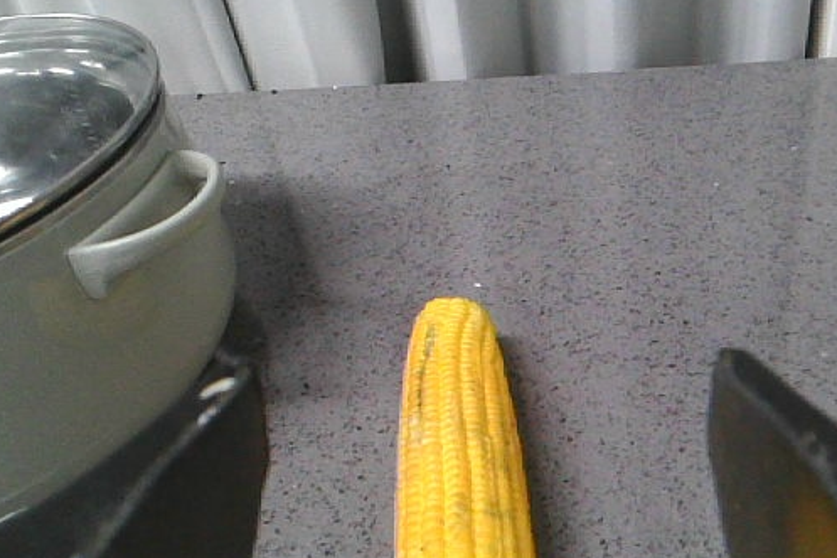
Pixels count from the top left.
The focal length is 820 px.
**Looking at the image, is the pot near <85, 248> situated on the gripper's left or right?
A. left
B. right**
A

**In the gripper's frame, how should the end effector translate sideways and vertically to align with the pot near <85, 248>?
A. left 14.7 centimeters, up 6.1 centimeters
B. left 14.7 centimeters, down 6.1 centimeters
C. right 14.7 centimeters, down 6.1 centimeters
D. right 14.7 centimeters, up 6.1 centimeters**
B

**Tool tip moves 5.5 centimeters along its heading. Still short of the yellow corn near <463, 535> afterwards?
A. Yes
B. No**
A

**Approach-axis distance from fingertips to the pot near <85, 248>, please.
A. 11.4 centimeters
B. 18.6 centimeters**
B

